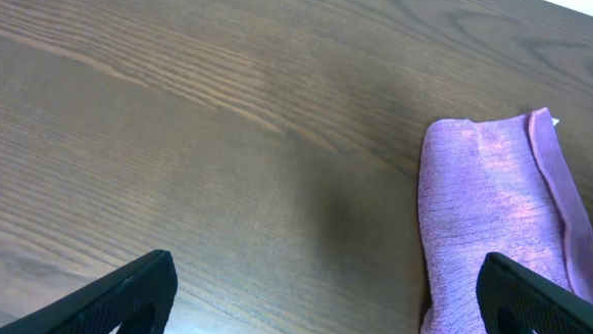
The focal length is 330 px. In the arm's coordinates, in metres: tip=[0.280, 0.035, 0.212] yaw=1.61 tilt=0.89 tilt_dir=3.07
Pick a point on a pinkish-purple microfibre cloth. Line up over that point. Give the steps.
Pinkish-purple microfibre cloth: pixel (501, 206)
Going straight down, the gripper lands at: (289, 291)
Error right in the picture ≈ 0.220 m
Error up in the picture ≈ 0.084 m
Picture right, in the arm's axes = (cos(yaw), sin(yaw)) = (cos(1.61), sin(1.61)) = (-0.039, 0.999)
Picture up, in the arm's axes = (-sin(yaw), cos(yaw)) = (-0.999, -0.039)
Move = error right × picture right + error up × picture up = 0.220 × (-0.039, 0.999) + 0.084 × (-0.999, -0.039) = (-0.092, 0.217) m
Target = tip + move = (0.280, 0.035) + (-0.092, 0.217) = (0.188, 0.252) m
Length of the move = √((-0.092)² + 0.217²) = 0.236 m
Lined up already (within 0.02 m)? 0.236 ≥ 0.02, so no
